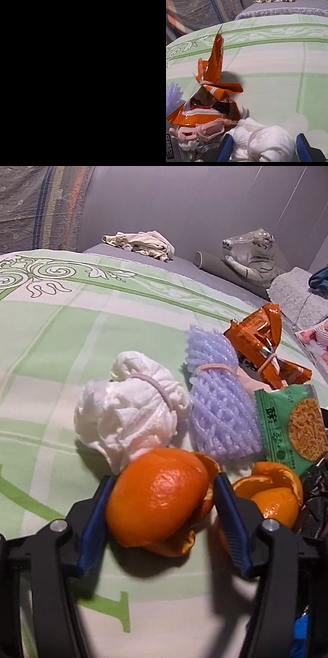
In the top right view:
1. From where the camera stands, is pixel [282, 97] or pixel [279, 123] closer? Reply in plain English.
In this photo, of pixel [282, 97] and pixel [279, 123], the one closer to the camera is pixel [279, 123].
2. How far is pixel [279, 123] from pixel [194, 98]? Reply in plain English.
The estimated distance from pixel [194, 98] to pixel [279, 123] is 10.2 centimeters.
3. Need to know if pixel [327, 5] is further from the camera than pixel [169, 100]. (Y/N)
Y
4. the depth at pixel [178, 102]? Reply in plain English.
The range from the camera to pixel [178, 102] is 19.4 centimeters.
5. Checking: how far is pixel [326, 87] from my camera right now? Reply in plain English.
From the viewpoint of this photo, pixel [326, 87] is 14.4 centimeters away.
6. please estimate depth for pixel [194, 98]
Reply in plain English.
The distance between the lens and pixel [194, 98] is 15.4 centimeters.
